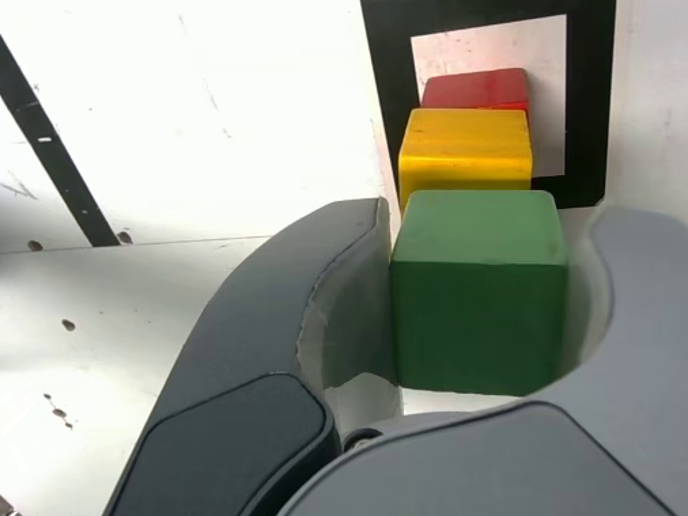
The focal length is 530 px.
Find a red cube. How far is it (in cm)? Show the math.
Location: (501, 88)
Opposite edges: (426, 86), (527, 90)
Size in the image = √((527 − 426)² + (90 − 86)²) = 101 px
True size ≈ 4.2 cm
Distance = focal length × true size ÷ size in the image = 530 × 4.2 ÷ 101 = 22.0 cm
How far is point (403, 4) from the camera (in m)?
0.211
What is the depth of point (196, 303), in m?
0.331
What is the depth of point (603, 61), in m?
0.213
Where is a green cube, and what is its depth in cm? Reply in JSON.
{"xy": [501, 340], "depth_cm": 11.7}
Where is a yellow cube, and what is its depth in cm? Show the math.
Location: (456, 150)
Opposite edges: (400, 159), (532, 155)
Size in the image = √((532 − 400)² + (159 − 155)²) = 132 px
True size ≈ 3.8 cm
Distance = focal length × true size ÷ size in the image = 530 × 3.8 ÷ 132 = 15.3 cm
